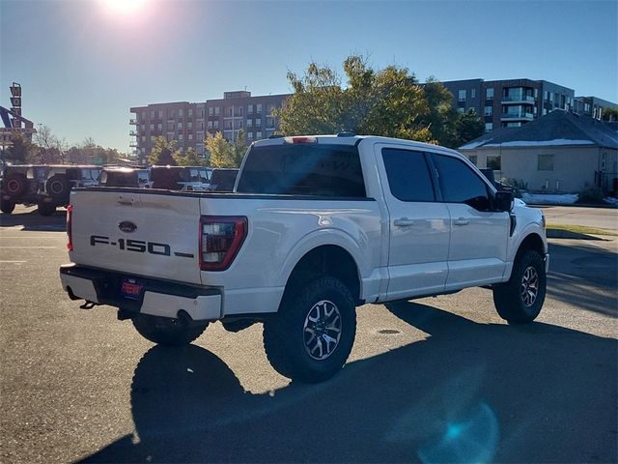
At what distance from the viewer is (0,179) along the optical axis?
30.1 metres

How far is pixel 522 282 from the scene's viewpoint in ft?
25.7

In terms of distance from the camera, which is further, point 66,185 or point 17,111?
point 17,111

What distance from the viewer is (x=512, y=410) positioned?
4.89 meters

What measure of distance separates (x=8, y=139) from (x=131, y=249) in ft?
193

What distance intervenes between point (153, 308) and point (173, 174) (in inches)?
800

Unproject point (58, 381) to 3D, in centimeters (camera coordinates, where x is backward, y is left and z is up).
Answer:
(-529, 202, -120)

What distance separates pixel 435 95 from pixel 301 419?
55660 mm

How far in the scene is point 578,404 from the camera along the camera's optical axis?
5.05m

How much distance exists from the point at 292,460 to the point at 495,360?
117 inches

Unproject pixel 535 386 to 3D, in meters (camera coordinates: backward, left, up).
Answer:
(-5.46, -1.89, -1.28)

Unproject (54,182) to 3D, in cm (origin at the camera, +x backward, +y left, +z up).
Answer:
(-2341, 908, 178)

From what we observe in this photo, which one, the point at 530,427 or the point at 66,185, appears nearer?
the point at 530,427

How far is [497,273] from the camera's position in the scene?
24.5ft

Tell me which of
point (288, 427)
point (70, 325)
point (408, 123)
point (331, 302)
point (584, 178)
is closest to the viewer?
point (288, 427)

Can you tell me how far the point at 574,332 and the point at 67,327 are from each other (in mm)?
5632

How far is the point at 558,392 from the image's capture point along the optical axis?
5.30m

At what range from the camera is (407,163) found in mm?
6562

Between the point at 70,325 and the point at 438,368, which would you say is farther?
the point at 70,325

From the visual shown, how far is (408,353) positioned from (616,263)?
8.54 meters

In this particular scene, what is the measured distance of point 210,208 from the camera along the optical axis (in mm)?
4617

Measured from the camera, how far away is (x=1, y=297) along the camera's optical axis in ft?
28.2

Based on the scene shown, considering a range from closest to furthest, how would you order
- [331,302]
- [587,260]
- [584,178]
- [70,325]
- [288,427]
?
[288,427], [331,302], [70,325], [587,260], [584,178]
